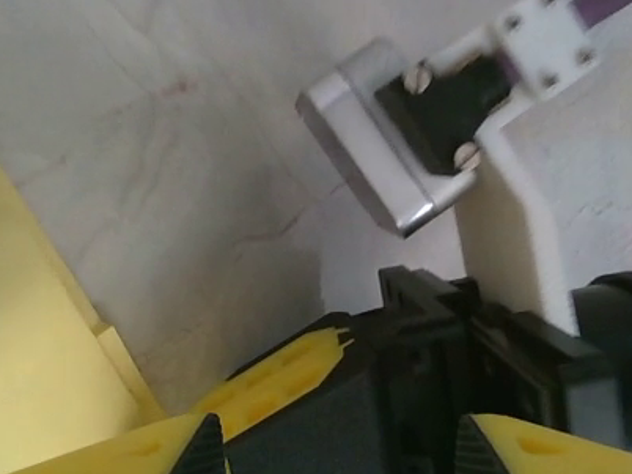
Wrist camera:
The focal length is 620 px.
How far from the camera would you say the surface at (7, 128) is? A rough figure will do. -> 13cm
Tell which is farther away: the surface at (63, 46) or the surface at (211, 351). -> the surface at (211, 351)
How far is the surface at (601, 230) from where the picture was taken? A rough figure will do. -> 39cm
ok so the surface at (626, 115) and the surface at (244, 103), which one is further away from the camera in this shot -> the surface at (626, 115)
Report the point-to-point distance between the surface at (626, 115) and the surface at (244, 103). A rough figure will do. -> 34cm
